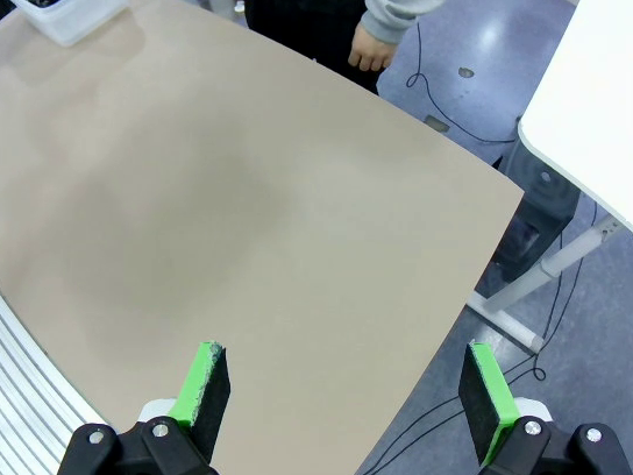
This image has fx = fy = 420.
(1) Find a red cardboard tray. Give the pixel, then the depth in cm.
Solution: This photo doesn't show any red cardboard tray.
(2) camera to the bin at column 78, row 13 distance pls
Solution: 63.0 cm or so.
